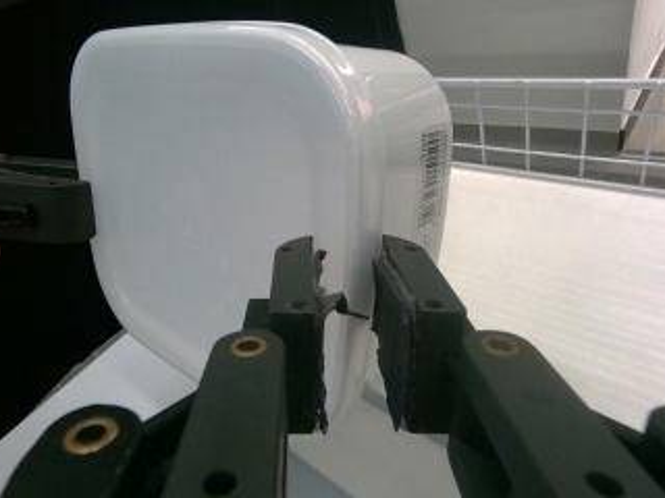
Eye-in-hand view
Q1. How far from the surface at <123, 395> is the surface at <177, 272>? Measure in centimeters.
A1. 37.2 cm

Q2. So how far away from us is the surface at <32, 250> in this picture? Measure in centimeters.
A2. 103.8 cm

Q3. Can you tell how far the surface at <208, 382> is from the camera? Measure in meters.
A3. 0.059 m

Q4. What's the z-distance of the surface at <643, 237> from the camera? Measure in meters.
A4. 0.195 m

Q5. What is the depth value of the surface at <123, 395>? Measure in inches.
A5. 18.7 in

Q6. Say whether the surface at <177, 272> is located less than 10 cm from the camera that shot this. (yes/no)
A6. no

